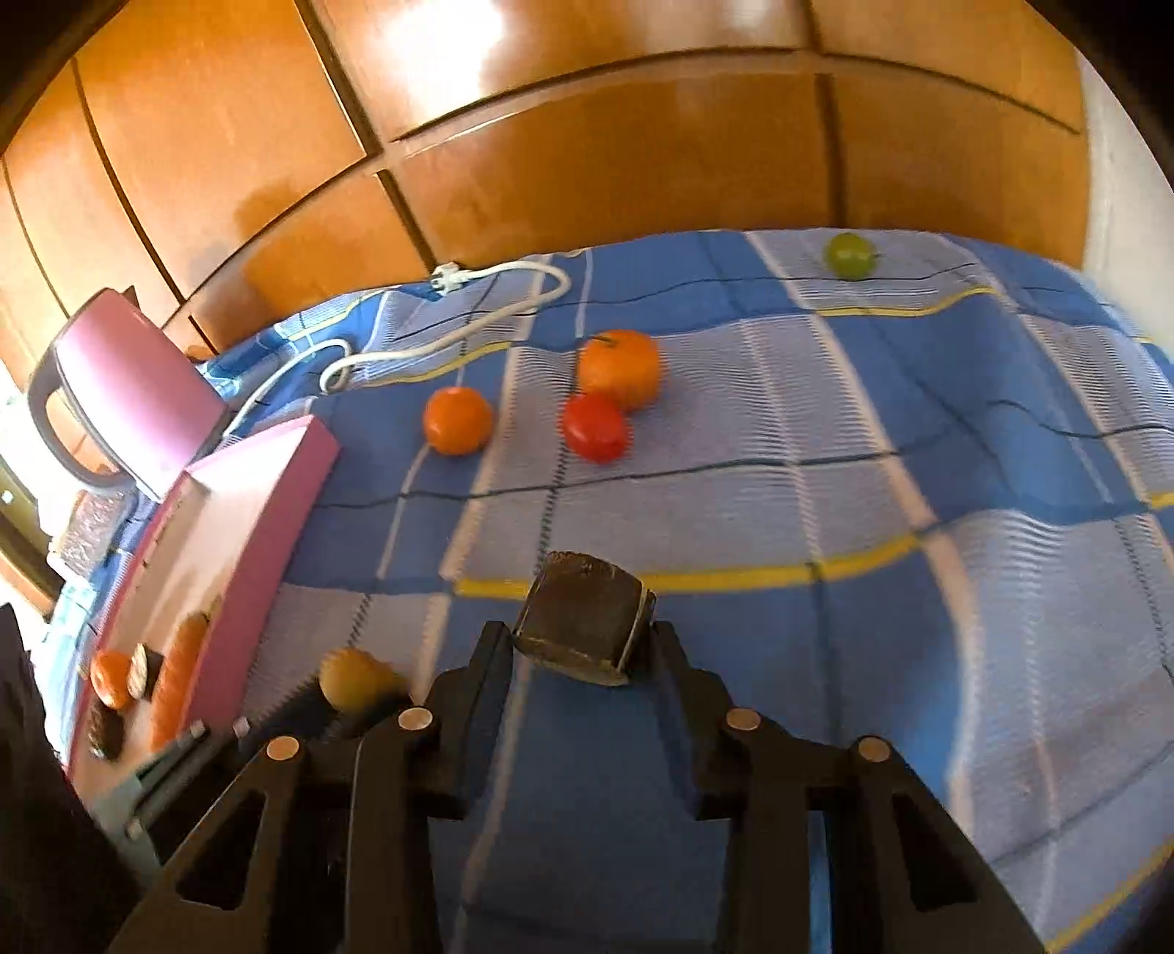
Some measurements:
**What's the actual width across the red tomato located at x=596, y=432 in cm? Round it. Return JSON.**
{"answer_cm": 3}

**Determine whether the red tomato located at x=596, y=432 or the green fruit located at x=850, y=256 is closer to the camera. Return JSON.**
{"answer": "red tomato"}

